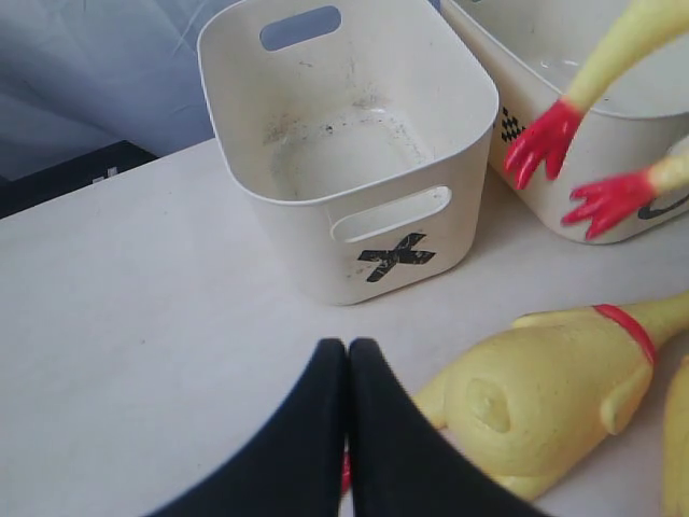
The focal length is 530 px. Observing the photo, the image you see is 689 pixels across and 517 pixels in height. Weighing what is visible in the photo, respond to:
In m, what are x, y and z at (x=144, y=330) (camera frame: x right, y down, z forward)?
(-0.162, 0.077, 0.435)

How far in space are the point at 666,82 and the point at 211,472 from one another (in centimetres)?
47.1

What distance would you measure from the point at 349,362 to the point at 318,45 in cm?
43.9

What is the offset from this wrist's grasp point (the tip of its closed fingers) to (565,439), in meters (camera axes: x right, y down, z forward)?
(0.119, 0.078, 0.170)

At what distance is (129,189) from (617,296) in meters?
0.45

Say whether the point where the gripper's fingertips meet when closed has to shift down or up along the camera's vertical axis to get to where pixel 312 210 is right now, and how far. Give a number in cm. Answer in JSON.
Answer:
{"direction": "up", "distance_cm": 4.7}

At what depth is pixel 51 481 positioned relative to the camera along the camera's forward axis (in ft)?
1.22

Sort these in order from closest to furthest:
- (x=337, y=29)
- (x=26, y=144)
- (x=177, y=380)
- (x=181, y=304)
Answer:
(x=177, y=380) → (x=181, y=304) → (x=337, y=29) → (x=26, y=144)

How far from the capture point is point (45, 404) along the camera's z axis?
0.41 metres

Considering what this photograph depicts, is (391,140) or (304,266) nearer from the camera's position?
(304,266)

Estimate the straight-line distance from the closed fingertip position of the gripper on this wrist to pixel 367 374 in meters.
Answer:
0.02

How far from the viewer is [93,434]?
1.272 feet

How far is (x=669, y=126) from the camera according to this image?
309 mm

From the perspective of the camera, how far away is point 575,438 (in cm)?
29.3

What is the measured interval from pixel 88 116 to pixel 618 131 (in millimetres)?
682

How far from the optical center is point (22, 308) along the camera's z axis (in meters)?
0.47

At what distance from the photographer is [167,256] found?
479 mm

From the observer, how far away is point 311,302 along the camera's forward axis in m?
0.43

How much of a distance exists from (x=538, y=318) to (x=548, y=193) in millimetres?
110

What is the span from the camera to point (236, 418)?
379mm

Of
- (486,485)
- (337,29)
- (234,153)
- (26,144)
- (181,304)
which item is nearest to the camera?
(486,485)

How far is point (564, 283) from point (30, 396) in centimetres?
41.8

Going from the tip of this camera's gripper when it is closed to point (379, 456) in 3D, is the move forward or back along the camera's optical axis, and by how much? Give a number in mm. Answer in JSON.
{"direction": "back", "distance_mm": 47}

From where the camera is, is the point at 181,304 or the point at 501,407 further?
the point at 181,304

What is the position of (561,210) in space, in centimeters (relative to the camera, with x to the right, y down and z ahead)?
(16.3, -1.9, 39.8)

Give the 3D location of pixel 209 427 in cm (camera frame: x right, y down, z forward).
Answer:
(-9.5, 13.5, 37.8)

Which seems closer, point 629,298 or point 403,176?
point 403,176
